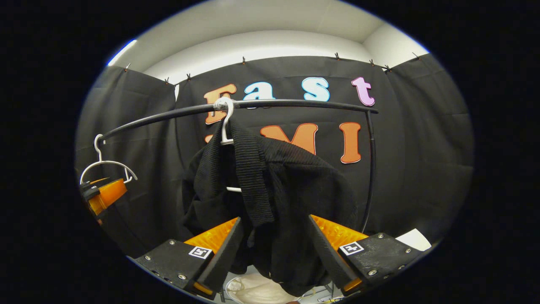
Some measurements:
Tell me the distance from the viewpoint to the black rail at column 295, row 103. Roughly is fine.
27 cm
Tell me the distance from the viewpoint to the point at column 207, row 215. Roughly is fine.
24 cm
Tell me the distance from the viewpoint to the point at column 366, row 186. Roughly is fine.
86 cm
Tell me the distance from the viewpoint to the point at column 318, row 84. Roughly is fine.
83 cm
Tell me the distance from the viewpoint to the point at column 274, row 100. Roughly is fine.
26 cm
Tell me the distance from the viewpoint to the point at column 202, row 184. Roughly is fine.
24 cm
